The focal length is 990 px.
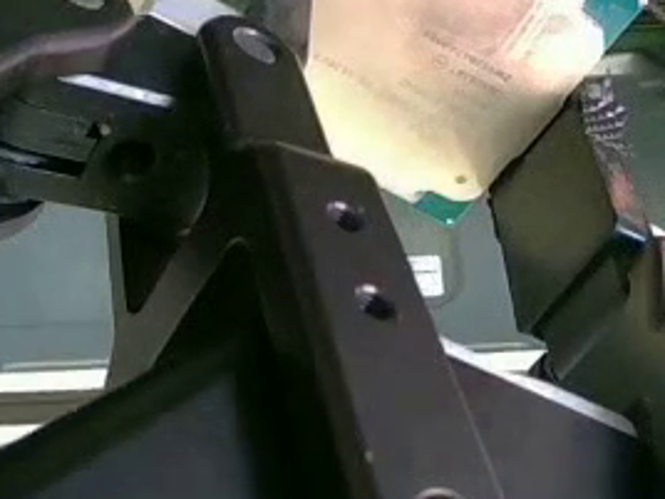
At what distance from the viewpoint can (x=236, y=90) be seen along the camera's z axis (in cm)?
10.0

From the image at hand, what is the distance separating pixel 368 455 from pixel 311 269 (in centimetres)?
1.8

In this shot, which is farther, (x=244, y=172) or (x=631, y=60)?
(x=631, y=60)

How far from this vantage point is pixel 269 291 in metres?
0.08

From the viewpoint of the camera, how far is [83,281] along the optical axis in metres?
0.29

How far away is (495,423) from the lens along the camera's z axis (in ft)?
0.28

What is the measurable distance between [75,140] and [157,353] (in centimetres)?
2.4

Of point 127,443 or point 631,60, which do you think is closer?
point 127,443

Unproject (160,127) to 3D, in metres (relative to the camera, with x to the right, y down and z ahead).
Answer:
(-0.018, -0.013, 0.104)

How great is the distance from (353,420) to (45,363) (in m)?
0.20

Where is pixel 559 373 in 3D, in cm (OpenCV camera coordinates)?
(2.8, 1.5, 12.5)

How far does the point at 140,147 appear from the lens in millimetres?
106

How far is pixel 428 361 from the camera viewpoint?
77 mm

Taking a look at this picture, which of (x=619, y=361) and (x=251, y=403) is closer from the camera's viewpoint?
(x=251, y=403)

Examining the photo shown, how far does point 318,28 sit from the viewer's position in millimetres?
141

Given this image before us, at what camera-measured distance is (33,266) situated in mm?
296

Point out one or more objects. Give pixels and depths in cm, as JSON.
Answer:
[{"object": "cpu", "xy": [467, 13], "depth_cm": 13.7}]

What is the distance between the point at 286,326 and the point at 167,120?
3.5cm
